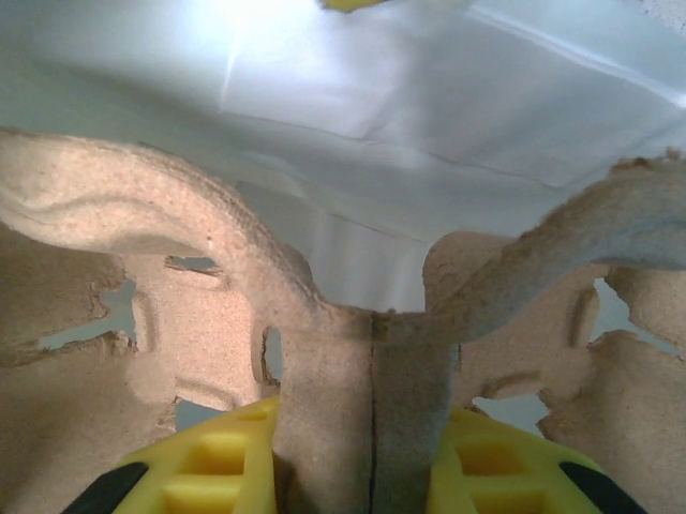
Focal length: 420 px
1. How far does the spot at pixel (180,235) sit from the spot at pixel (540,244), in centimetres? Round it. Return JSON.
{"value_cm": 6}
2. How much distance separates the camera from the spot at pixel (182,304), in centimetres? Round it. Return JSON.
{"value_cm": 11}
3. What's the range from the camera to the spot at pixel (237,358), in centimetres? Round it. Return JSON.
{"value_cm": 11}
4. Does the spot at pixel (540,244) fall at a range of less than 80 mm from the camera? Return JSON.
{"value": true}
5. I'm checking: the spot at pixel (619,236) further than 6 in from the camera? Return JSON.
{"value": false}
